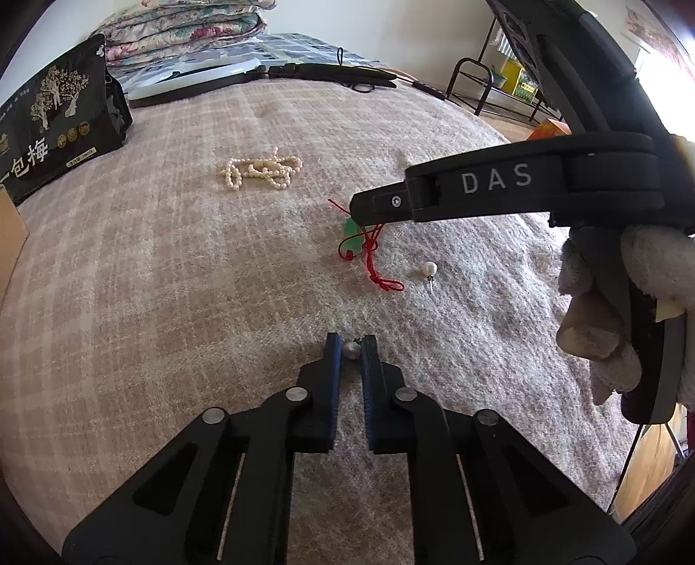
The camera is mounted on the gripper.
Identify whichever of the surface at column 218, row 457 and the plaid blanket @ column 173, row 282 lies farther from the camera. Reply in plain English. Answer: That's the plaid blanket @ column 173, row 282.
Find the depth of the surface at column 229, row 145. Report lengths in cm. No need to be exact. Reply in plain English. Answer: 20 cm.
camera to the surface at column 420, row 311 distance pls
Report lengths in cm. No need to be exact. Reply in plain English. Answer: Somewhere near 14 cm.
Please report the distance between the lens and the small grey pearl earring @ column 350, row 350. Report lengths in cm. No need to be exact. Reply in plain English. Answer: It's about 12 cm away.
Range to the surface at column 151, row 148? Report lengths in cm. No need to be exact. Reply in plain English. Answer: Approximately 19 cm.
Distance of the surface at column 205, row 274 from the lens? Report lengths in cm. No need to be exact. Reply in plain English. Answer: Depth: 13 cm.
